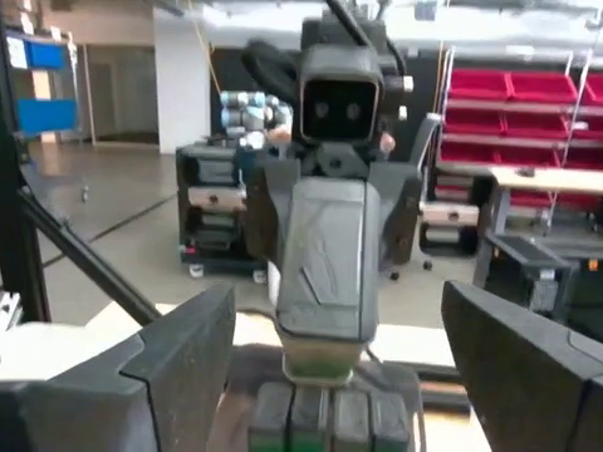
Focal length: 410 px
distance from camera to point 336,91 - 0.22 meters
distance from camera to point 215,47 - 4.59 meters
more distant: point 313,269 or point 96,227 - Point 96,227
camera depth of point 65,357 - 0.46 meters
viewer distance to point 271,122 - 2.76 meters
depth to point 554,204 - 3.91 meters
